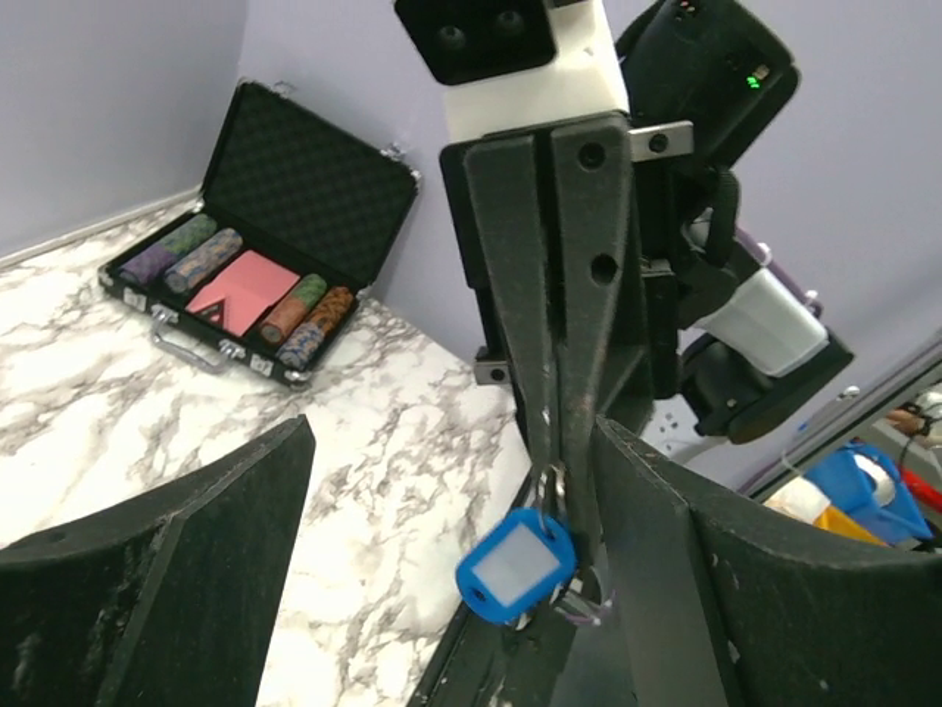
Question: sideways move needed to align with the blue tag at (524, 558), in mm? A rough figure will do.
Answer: About 19 mm to the right.

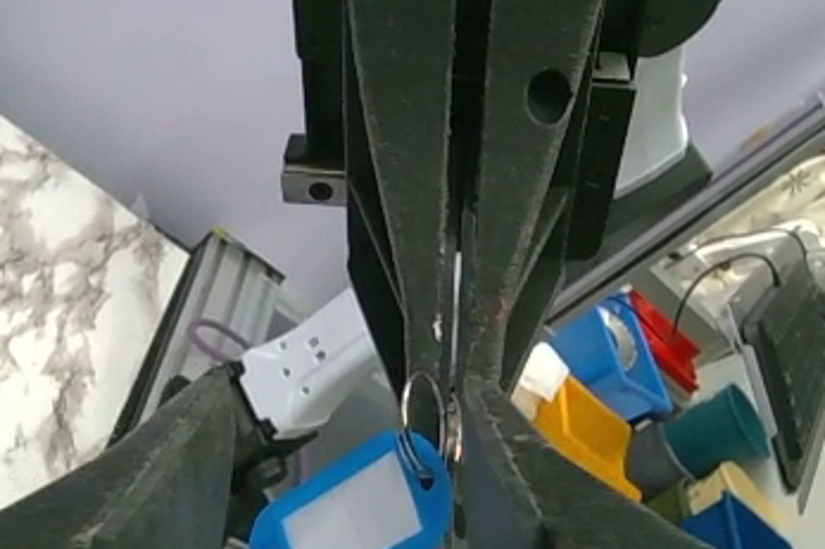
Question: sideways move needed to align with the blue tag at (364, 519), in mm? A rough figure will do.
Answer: About 3 mm to the right.

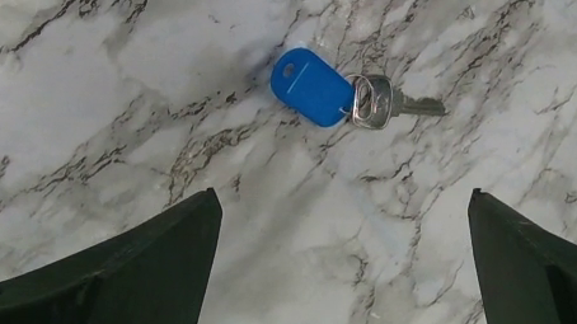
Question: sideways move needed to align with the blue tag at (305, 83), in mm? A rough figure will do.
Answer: About 16 mm to the left.

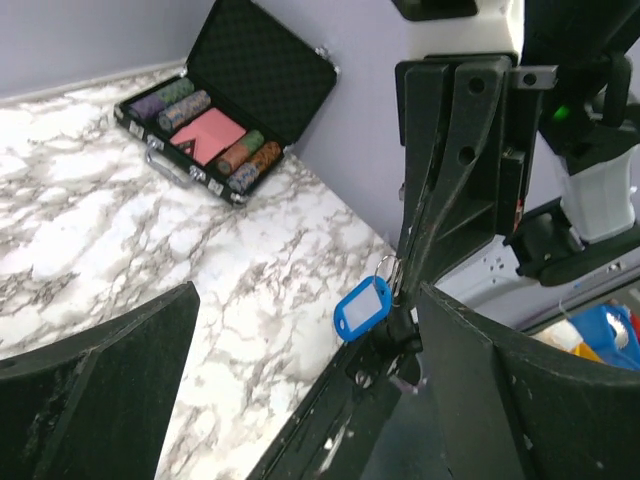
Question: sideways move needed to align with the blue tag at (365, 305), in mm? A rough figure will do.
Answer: About 28 mm to the right.

